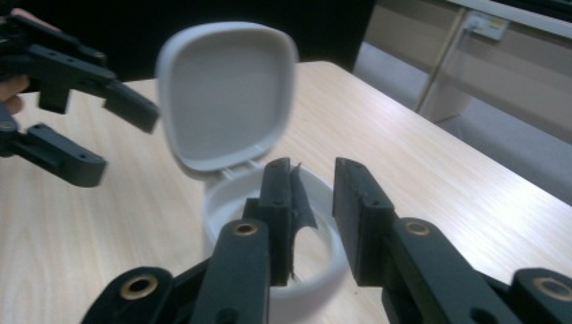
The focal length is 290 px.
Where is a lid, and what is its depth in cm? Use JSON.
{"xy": [227, 61], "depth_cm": 13.9}
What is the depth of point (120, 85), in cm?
21.0
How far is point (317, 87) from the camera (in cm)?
51.8
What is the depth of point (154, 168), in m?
0.306
